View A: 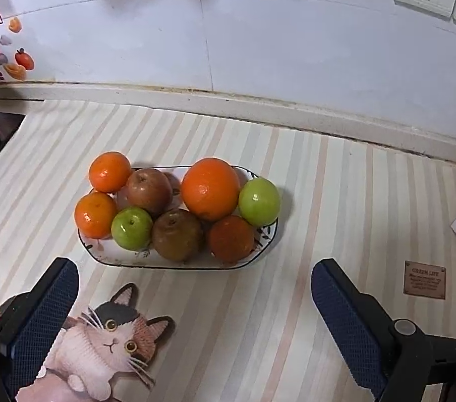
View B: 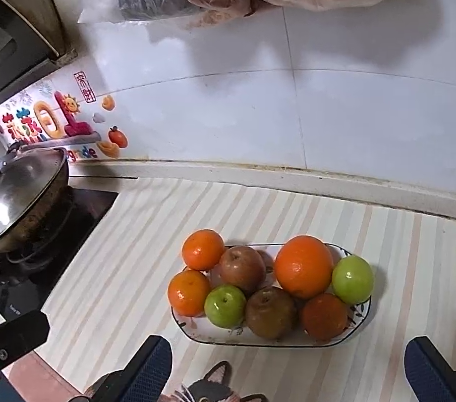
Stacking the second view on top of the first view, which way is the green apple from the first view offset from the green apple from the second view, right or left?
left

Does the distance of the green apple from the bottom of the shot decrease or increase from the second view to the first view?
increase

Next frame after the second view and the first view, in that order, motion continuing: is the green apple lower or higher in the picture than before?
higher

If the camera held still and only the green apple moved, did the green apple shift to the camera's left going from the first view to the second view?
no

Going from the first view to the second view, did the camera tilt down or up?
up

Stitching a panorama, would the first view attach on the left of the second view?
no

